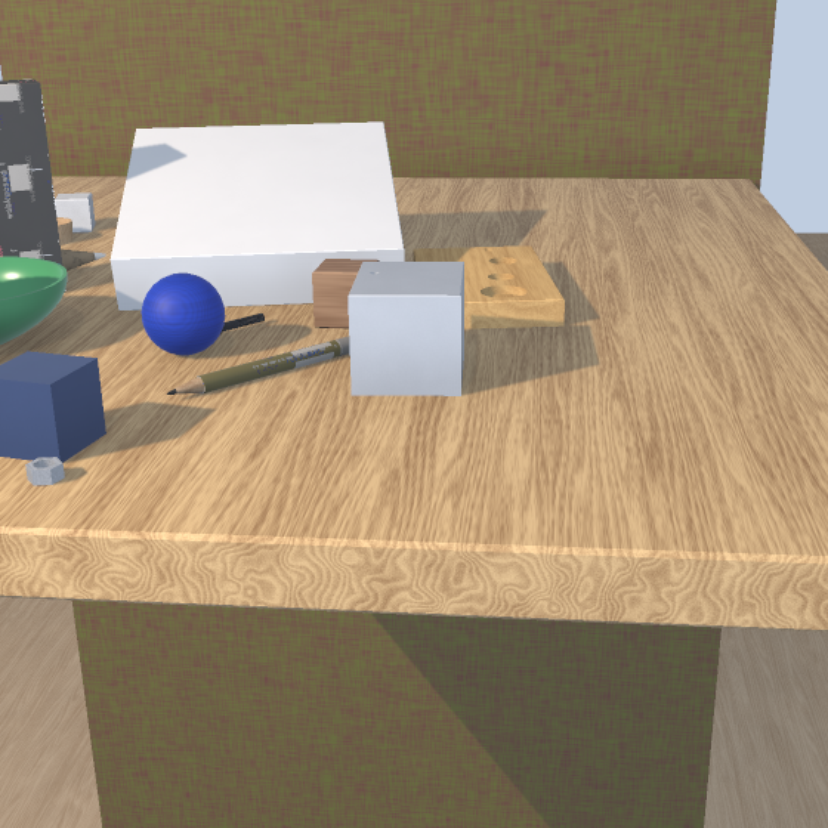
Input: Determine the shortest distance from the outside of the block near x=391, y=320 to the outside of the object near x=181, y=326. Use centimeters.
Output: about 7.3 centimetres
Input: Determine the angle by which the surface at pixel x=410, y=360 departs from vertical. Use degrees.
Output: about 0 degrees
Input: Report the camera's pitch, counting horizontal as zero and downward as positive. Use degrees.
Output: about 21 degrees
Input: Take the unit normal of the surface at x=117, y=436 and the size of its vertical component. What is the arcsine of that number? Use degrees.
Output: about 90 degrees
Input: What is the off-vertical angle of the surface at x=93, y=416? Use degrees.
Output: about 0 degrees
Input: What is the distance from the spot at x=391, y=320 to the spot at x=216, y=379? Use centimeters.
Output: about 9.0 centimetres
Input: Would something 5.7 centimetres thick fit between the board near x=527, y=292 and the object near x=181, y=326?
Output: yes
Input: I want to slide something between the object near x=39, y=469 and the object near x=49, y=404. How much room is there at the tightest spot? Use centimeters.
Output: about 0.8 centimetres
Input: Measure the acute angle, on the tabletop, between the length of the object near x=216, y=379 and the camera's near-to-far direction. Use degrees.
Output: about 49 degrees
